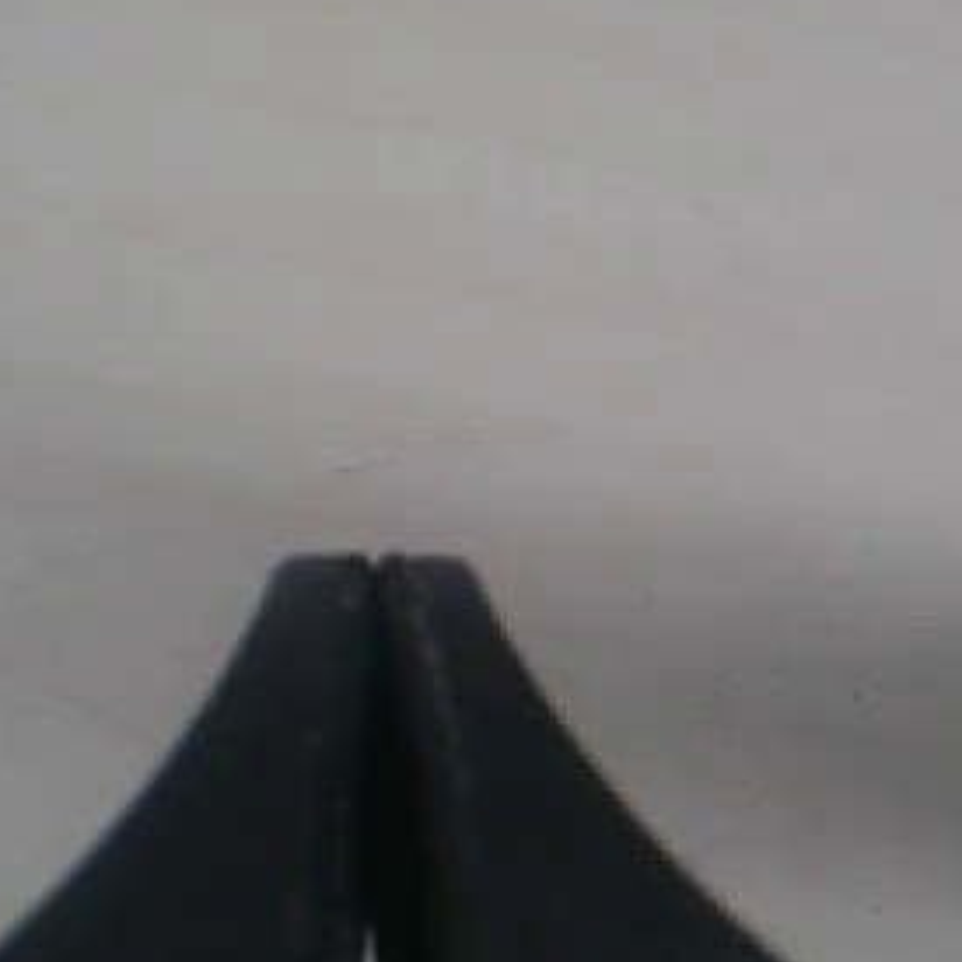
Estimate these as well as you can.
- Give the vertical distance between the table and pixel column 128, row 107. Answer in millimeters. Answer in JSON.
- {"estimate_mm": 0}
